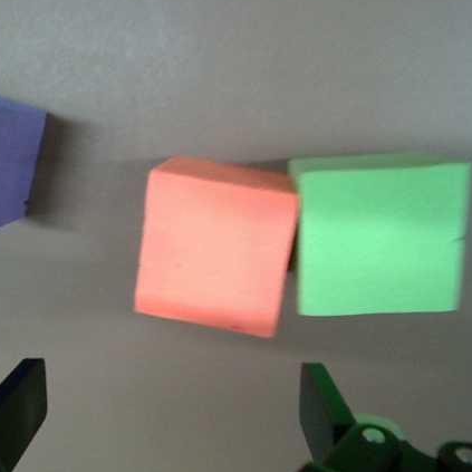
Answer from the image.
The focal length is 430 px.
Question: Would it be a mistake to describe the green block located at (384, 217) as being to the right of the red block located at (221, 221) in this photo?
Answer: no

Question: Suppose the picture is mirrored top-to-bottom. Is the red block located at (221, 221) then to the left or right of the green block located at (384, 217)?
Answer: left

